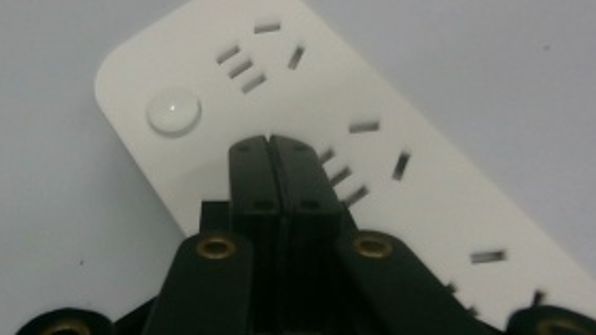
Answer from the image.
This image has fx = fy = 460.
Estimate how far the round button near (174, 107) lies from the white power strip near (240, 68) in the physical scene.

around 2.2 cm

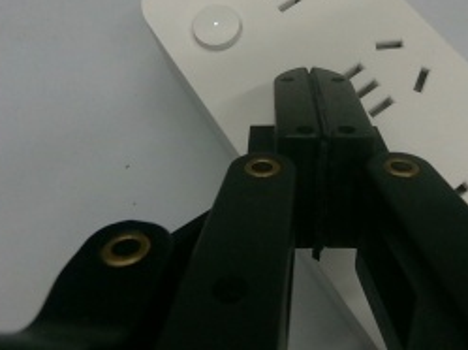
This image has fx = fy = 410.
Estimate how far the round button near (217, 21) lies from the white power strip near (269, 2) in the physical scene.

around 1.7 cm

